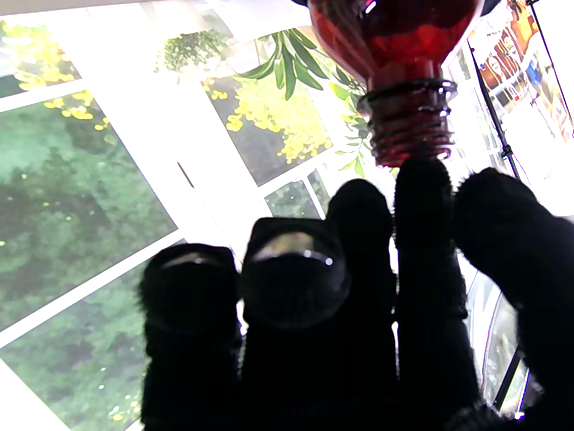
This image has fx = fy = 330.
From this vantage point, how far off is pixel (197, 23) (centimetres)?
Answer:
50.0
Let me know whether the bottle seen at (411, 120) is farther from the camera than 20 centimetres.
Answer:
no
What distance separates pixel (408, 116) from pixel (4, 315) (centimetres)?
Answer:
42.9
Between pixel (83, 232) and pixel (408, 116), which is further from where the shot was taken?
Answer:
pixel (83, 232)
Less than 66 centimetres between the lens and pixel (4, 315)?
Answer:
yes
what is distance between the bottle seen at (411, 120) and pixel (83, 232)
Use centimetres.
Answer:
40.7
